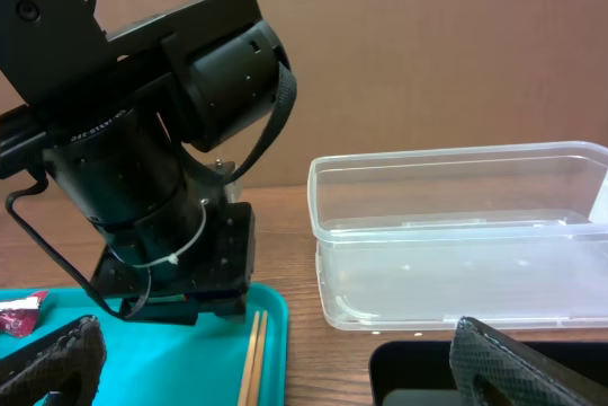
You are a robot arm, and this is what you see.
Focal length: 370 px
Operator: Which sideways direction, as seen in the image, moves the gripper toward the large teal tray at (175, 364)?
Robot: Left
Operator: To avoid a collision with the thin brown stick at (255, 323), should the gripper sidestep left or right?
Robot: Right
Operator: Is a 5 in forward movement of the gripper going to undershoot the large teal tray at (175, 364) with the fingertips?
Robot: Yes
